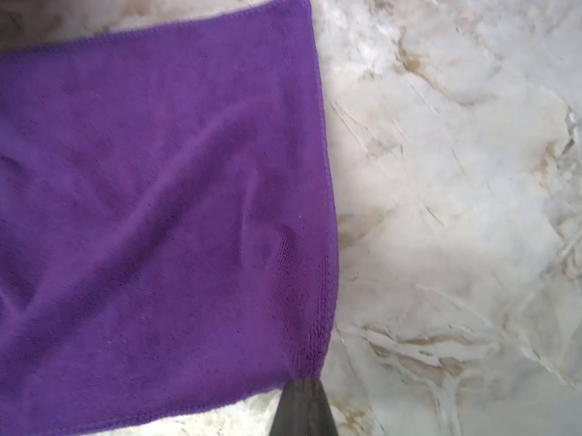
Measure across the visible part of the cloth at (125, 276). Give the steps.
Actual size ~ 26.7 cm
Edges: (81, 40), (152, 419)
Size in the image = sqrt((152 - 81)**2 + (419 - 40)**2) = 386 px
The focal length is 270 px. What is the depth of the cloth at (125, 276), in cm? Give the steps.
Depth = focal length * actual size / size in the image = 270 * 26.7 / 386 = 18.7 cm
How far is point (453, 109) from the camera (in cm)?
21.4
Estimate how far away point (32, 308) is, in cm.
16.1
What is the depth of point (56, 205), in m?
0.178
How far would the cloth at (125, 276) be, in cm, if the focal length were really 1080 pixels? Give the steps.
Depth = focal length * actual size / size in the image = 1080 * 26.7 / 386 = 74.7 cm
